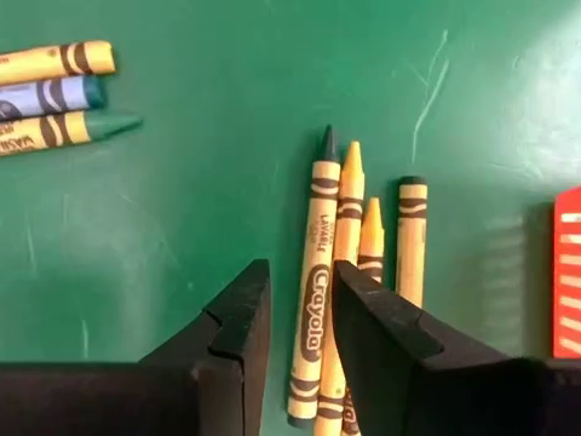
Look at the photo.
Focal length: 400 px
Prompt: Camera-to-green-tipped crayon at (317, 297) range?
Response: 118 mm

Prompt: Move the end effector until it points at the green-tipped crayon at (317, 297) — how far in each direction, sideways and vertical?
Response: 4 mm right; 9 mm down

